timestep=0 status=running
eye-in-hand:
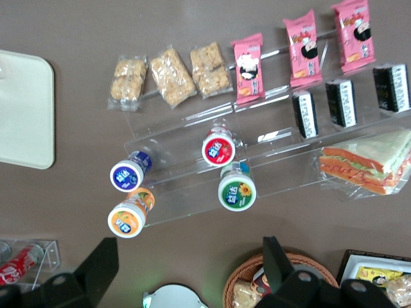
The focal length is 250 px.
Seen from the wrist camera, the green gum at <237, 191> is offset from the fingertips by five centimetres right.
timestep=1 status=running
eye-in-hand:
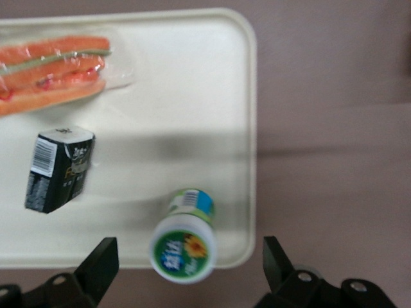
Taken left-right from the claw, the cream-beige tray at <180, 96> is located two centimetres left.
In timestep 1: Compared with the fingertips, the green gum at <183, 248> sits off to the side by one centimetre left.
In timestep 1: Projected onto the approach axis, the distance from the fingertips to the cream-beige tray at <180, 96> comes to eleven centimetres.
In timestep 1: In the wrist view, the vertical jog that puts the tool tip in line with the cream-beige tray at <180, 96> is ten centimetres up.
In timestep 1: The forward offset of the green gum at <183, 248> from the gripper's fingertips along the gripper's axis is four centimetres.
